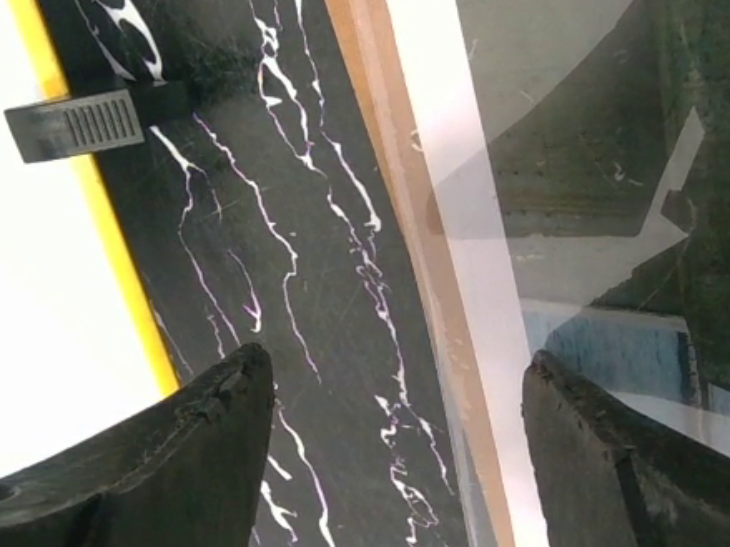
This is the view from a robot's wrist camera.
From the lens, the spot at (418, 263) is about 0.158 metres away.
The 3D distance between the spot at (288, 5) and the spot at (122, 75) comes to 0.071 metres.
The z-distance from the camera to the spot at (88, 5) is 0.194 metres.
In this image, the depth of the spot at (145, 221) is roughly 0.228 metres.
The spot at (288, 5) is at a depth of 0.150 metres.
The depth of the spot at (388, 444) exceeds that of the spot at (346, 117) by 0.048 metres.
